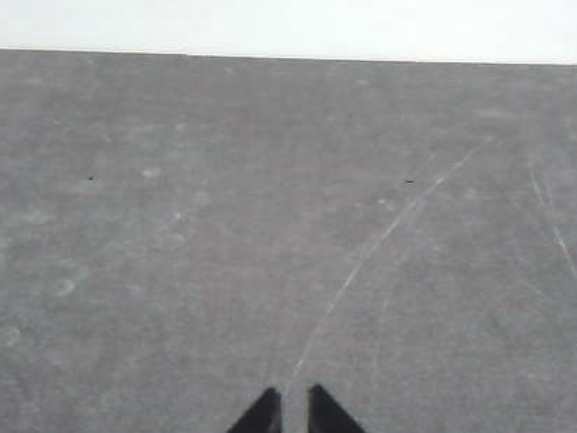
<question>how far away is the surface at (337, 313) from the camera in this shot
A rough figure will do.</question>
<answer>33cm</answer>
<question>How far into the scene is the surface at (381, 13), counting from the camera? A rough figure will do.</question>
<answer>67cm</answer>
<question>How far does the surface at (13, 119) lie from the point of view of this shot? A rough figure will do.</question>
<answer>52cm</answer>
<question>Which one is closer up, the surface at (304, 16) or the surface at (95, 304)?</question>
<answer>the surface at (95, 304)</answer>
<question>Give the depth of the surface at (144, 262) relative to the camera. A rough figure will do.</question>
<answer>36cm</answer>
<question>Next, the distance between the surface at (304, 16) and the surface at (381, 13). A rough figure will do.</question>
<answer>8cm</answer>
<question>Quick one: depth of the surface at (566, 55)? A rough figure will do.</question>
<answer>70cm</answer>
